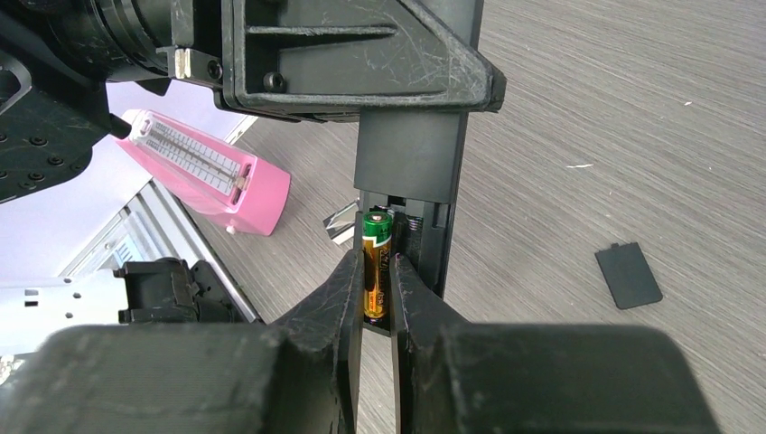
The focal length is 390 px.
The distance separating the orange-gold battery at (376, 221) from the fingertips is 1in.
